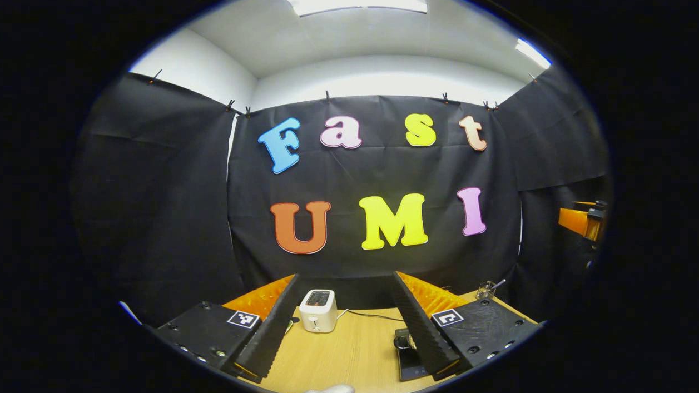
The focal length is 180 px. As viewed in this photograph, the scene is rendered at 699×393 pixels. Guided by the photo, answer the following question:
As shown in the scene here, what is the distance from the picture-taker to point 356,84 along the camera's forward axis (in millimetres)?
1141

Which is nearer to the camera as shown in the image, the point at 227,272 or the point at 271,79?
the point at 227,272

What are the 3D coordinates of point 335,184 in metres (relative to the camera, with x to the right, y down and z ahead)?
(-0.069, -0.064, 0.847)

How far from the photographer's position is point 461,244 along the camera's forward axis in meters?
0.783

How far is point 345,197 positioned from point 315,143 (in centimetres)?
35.7

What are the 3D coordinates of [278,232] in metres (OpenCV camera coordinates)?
(-0.344, 0.196, 0.802)

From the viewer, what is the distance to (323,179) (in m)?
0.849

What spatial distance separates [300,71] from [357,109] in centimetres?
104.0

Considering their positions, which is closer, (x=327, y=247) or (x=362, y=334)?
(x=362, y=334)

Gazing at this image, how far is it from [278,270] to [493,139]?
1.523 m

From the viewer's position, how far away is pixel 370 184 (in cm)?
84.9

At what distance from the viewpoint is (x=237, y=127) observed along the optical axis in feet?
2.886

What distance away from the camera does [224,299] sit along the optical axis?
589mm

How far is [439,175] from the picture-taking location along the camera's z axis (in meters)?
0.850

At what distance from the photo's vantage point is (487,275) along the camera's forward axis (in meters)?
0.714

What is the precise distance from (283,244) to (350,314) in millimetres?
497

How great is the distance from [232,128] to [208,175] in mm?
395

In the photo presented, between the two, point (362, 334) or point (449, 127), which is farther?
point (449, 127)

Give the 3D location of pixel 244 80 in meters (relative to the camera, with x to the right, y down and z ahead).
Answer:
(-1.033, -1.305, 1.159)

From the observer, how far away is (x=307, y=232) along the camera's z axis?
809 mm

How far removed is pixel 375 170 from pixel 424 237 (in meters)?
0.448

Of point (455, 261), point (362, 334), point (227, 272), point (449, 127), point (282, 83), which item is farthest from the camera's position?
point (282, 83)

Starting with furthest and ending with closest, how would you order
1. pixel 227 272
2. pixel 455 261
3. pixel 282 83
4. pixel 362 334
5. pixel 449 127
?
pixel 282 83
pixel 449 127
pixel 455 261
pixel 227 272
pixel 362 334
